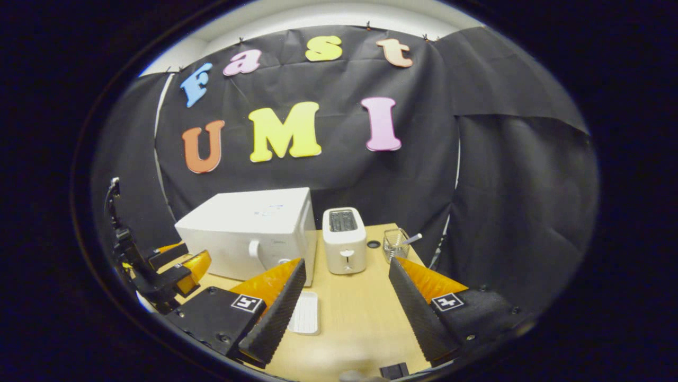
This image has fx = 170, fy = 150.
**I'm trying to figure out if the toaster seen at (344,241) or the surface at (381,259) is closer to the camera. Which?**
Between the toaster seen at (344,241) and the surface at (381,259), the one closer to the camera is the toaster seen at (344,241).

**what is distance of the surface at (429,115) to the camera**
As far as I can tell, the surface at (429,115) is 705 millimetres from the camera.

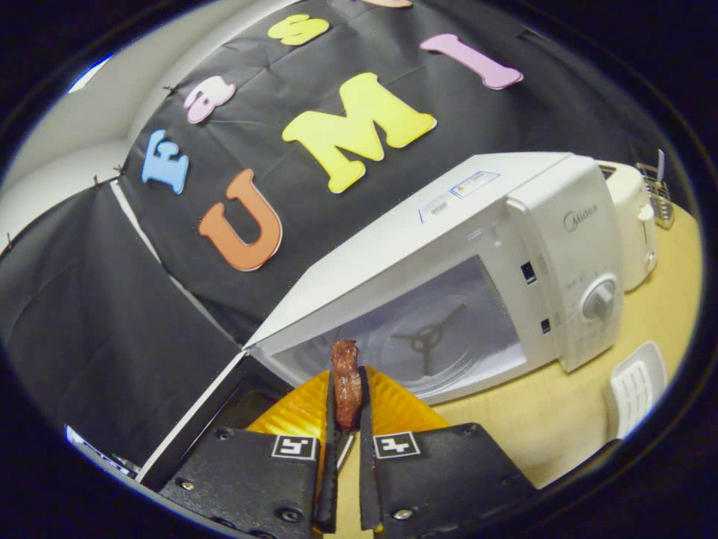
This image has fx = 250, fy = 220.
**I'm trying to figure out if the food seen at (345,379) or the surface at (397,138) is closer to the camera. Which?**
Between the food seen at (345,379) and the surface at (397,138), the one closer to the camera is the food seen at (345,379).

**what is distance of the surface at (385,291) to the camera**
As far as I can tell, the surface at (385,291) is 196 millimetres from the camera.

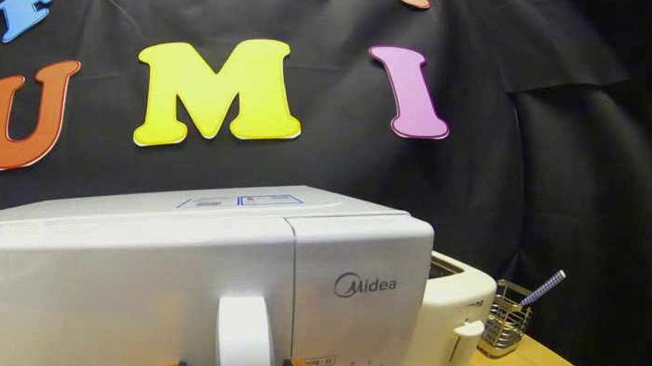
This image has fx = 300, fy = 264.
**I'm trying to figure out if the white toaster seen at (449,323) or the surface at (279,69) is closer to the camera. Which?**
Between the white toaster seen at (449,323) and the surface at (279,69), the one closer to the camera is the white toaster seen at (449,323).

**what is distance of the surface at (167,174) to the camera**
As far as I can tell, the surface at (167,174) is 515 millimetres from the camera.

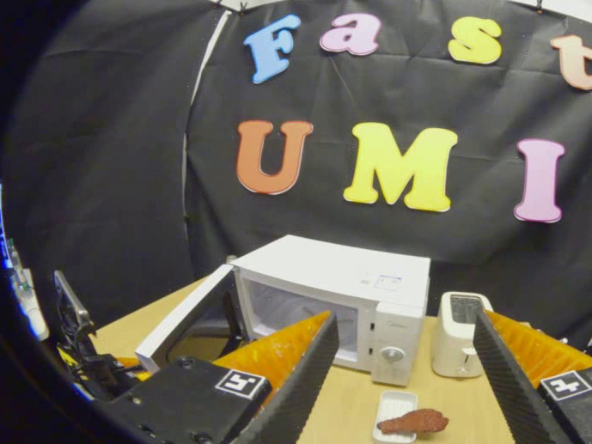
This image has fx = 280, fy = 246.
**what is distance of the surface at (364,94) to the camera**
As far as I can tell, the surface at (364,94) is 835 millimetres from the camera.

